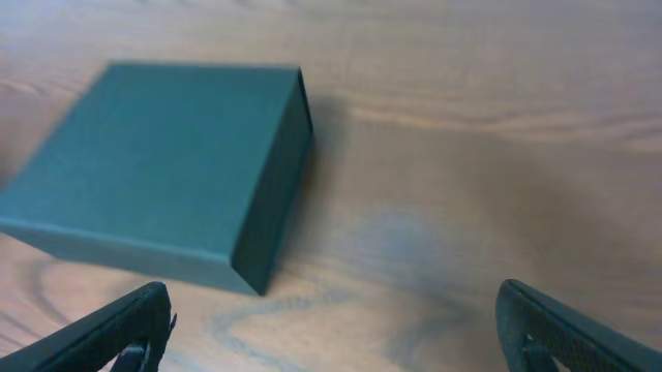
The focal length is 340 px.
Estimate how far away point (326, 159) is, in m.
0.339
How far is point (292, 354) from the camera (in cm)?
24.4
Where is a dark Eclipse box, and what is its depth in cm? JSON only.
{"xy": [152, 191], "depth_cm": 23.6}
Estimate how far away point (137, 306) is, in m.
0.080
